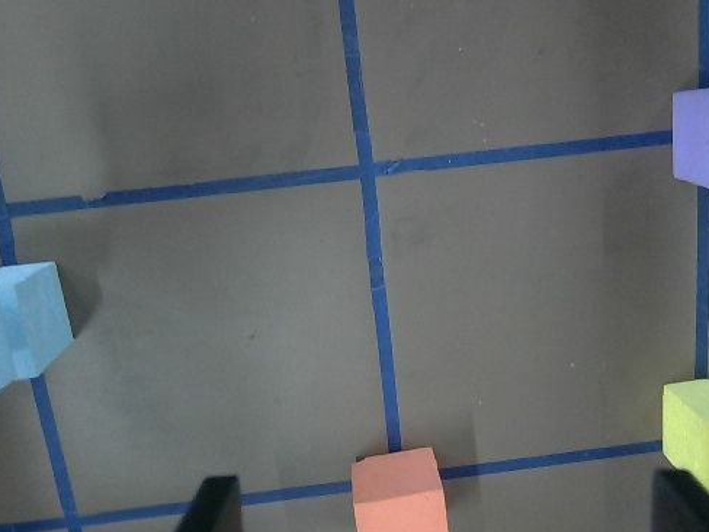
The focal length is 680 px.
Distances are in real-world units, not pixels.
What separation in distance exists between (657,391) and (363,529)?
0.788 feet

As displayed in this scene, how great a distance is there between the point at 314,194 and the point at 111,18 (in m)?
0.168

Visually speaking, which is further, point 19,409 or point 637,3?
point 19,409

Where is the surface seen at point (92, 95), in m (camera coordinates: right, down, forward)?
(-0.168, -0.110, 0.440)

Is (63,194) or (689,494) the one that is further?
(63,194)

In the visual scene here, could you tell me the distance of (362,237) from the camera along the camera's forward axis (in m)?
0.467

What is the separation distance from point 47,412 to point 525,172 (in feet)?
1.236

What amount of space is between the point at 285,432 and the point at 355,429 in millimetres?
51

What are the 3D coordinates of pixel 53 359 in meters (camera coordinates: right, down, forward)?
(-0.194, 0.060, 0.450)

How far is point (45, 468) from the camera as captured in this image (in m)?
0.508

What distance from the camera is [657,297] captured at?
18.94 inches

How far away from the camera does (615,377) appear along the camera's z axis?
19.57 inches

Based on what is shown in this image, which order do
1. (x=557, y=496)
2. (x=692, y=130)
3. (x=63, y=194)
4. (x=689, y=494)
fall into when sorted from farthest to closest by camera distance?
1. (x=557, y=496)
2. (x=63, y=194)
3. (x=692, y=130)
4. (x=689, y=494)

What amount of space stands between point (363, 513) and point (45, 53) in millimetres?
359

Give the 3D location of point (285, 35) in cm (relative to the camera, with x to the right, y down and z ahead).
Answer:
(-4.4, -14.8, 43.2)

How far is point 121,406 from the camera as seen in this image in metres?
0.496

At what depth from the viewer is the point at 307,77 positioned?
43.9cm

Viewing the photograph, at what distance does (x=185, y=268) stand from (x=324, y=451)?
16.9cm

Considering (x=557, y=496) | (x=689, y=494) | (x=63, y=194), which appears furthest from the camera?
(x=557, y=496)

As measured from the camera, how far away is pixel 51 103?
0.442 meters

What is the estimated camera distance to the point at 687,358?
49.4 centimetres

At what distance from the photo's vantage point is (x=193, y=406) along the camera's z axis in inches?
19.57

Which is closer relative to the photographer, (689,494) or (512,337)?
(689,494)
